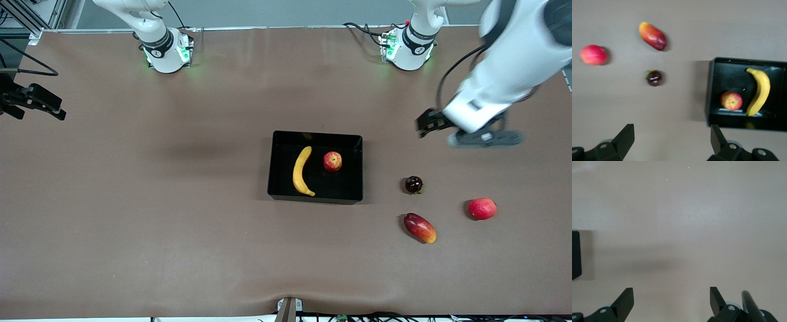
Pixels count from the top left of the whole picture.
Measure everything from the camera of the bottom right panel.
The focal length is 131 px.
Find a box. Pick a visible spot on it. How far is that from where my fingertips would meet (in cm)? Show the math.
Where the fingertips would meet: at (671, 289), depth ≈ 16.4 cm
Box: at (576, 255), depth ≈ 61.1 cm
Forward = object depth − fingertip depth = 61.1 − 16.4 = 44.7 cm
Right of the fingertips ≈ -48.5 cm
Down from the fingertips ≈ 0.4 cm
Straight-line distance = √(forward² + right² + down²) = √(44.7² + (-48.5)² + 0.4²) = 66.0 cm
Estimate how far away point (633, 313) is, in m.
0.671
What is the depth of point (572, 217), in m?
0.619
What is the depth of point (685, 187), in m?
0.601
